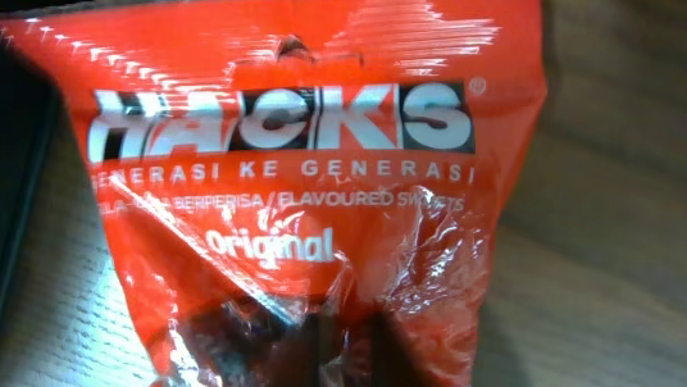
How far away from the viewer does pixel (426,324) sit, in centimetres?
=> 9.5
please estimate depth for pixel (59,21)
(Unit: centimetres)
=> 9.0
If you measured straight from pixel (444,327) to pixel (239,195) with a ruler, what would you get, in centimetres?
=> 5.5
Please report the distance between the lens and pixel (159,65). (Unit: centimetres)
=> 9.5
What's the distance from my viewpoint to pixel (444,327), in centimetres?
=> 9.6
